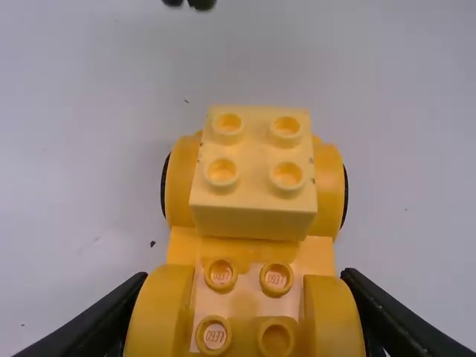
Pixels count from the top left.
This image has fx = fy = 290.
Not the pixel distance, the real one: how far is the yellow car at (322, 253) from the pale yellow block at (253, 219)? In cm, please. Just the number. 2.8
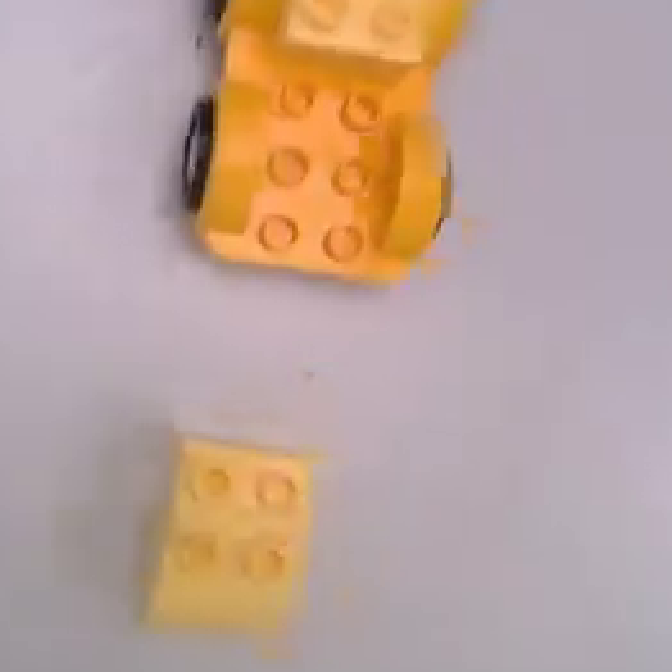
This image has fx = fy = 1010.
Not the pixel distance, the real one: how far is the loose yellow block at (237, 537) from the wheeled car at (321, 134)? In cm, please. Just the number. 9.6
